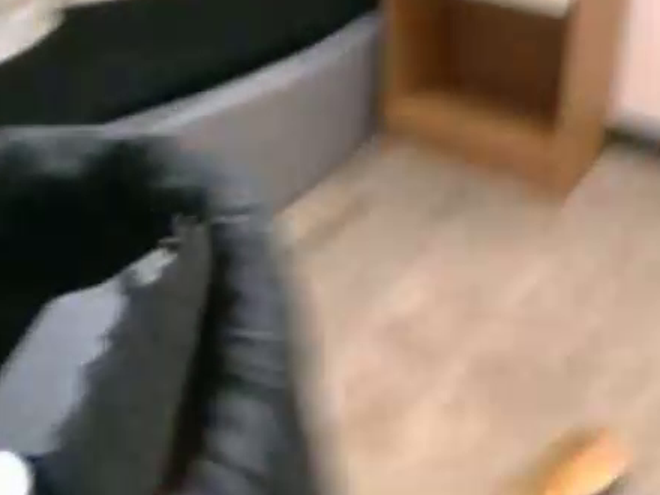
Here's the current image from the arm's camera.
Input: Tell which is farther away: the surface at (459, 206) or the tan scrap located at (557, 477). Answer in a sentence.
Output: For the surface at (459, 206) versus the tan scrap located at (557, 477), the deeper object is the surface at (459, 206).
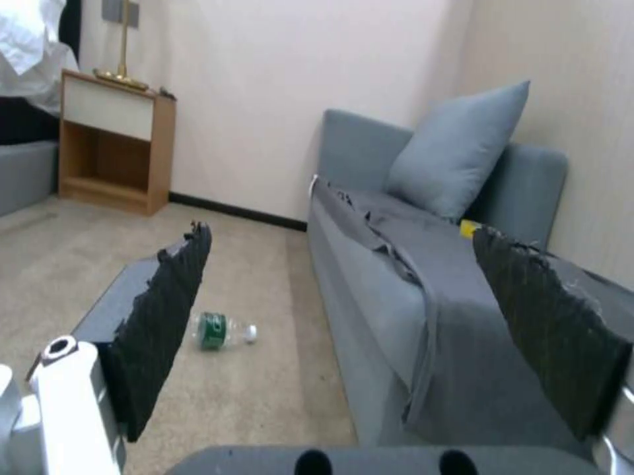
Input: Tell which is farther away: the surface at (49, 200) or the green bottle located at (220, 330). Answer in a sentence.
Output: For the surface at (49, 200) versus the green bottle located at (220, 330), the deeper object is the surface at (49, 200).
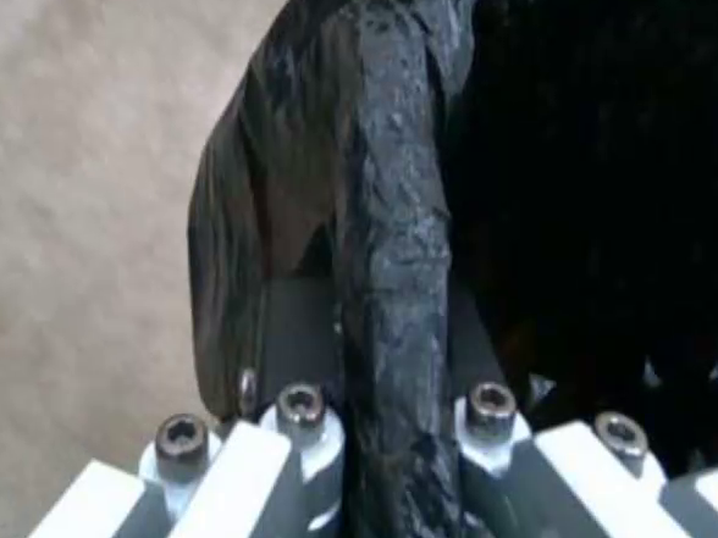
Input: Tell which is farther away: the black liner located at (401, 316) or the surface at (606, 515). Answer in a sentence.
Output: For the black liner located at (401, 316) versus the surface at (606, 515), the deeper object is the black liner located at (401, 316).
